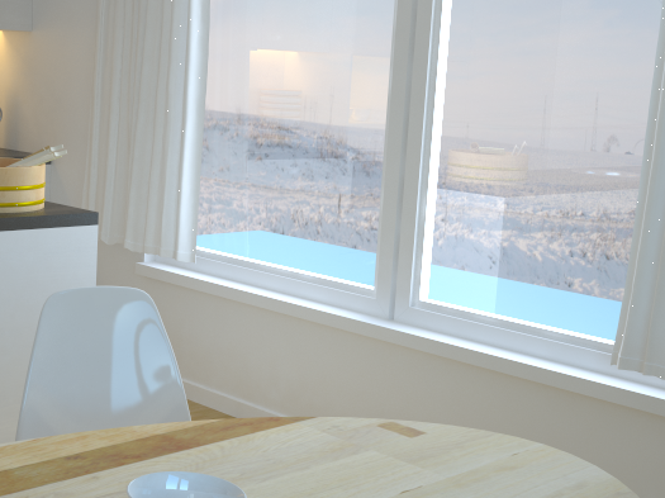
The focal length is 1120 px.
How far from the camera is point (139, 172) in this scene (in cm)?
474

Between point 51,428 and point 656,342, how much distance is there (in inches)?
67.6

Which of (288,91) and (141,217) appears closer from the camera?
(288,91)

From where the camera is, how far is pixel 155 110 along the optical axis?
4.67 meters

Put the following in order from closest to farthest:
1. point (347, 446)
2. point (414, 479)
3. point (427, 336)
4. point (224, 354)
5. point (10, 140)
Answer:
point (414, 479), point (347, 446), point (427, 336), point (224, 354), point (10, 140)

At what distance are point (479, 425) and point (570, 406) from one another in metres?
0.35

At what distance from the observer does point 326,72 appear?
168 inches

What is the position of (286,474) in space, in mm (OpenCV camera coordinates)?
(-79, 388, 1936)

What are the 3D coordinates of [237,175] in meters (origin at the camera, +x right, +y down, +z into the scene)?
(-0.40, -0.31, 4.65)

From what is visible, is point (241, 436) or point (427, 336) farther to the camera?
point (427, 336)

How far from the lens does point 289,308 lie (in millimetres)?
4296

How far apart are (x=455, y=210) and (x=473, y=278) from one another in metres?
0.24

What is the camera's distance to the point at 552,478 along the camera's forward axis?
6.66 feet

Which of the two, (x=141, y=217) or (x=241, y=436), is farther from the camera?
(x=141, y=217)

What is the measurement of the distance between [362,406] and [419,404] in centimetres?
27

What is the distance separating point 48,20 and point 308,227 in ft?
6.19

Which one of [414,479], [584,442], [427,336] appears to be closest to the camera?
[414,479]

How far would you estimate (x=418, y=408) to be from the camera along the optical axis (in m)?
3.97

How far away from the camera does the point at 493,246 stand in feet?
12.6

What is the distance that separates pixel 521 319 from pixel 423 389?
43 cm

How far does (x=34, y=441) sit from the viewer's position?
199cm

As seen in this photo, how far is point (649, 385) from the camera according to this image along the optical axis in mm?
3454

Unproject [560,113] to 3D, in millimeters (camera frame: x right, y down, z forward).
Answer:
(716, -429, 3628)
